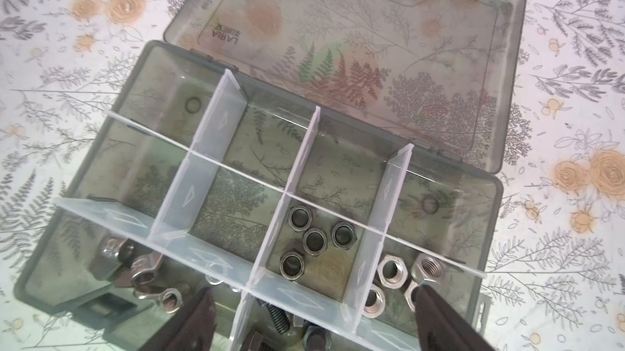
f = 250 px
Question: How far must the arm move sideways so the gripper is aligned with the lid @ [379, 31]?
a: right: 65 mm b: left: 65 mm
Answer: a

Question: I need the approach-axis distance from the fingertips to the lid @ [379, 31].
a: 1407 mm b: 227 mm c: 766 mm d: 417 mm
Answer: b

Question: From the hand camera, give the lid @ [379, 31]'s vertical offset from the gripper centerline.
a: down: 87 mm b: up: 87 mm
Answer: b

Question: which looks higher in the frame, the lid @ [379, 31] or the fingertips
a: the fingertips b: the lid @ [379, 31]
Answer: b

